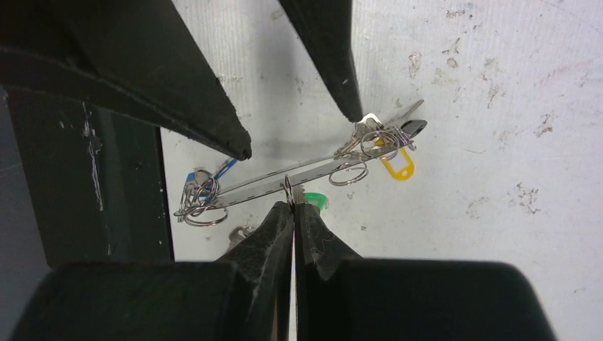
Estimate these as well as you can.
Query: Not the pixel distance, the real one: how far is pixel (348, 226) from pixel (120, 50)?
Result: Roughly 25.9 centimetres
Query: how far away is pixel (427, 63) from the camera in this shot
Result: Roughly 26.2 centimetres
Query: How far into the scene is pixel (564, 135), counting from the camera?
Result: Roughly 27.7 centimetres
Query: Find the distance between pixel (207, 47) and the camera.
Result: Roughly 26.3 centimetres
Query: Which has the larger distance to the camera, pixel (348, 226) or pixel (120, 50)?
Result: Pixel (348, 226)
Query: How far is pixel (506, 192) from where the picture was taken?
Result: Roughly 29.4 centimetres
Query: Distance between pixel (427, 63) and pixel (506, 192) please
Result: Roughly 14.8 centimetres
